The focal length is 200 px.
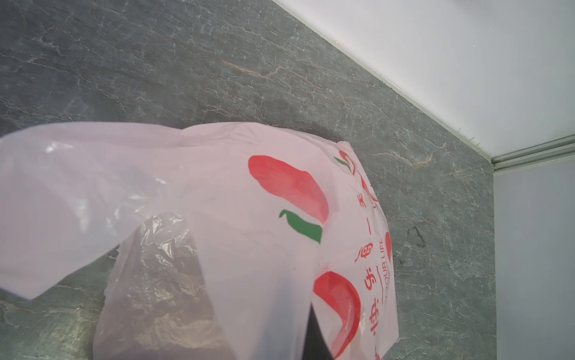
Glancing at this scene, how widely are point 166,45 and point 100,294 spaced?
1.097 ft

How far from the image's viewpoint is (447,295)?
0.389 meters

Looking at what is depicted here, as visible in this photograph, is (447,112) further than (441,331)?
Yes

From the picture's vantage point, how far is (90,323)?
8.56 inches

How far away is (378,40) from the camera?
44.3 centimetres

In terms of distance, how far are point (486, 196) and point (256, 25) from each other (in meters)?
0.657

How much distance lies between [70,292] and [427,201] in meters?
0.576

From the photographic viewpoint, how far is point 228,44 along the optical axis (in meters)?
0.363

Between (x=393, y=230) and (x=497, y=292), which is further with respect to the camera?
(x=497, y=292)

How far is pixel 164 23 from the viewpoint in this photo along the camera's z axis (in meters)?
0.332

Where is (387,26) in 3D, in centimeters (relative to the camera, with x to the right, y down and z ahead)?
(20.0, -28.6, 41.8)

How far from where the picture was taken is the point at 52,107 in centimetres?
25.3

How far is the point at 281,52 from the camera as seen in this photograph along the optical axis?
399 mm

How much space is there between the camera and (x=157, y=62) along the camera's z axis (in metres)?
0.312

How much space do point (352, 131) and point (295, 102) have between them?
5.05 inches

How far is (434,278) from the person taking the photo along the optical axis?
38.7 cm

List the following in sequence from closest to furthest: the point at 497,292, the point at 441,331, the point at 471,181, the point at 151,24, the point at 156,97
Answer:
the point at 156,97
the point at 151,24
the point at 441,331
the point at 497,292
the point at 471,181

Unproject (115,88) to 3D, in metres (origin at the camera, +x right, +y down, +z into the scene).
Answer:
(-0.246, -0.112, 0.283)

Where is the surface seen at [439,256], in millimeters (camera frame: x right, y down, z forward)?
(299, 156, 405)

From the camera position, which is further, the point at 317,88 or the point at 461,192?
the point at 461,192

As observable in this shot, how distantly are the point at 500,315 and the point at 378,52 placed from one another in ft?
1.925

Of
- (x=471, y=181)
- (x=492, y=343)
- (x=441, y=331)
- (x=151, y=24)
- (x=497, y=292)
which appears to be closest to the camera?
(x=151, y=24)

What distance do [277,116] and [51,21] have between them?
0.333 m
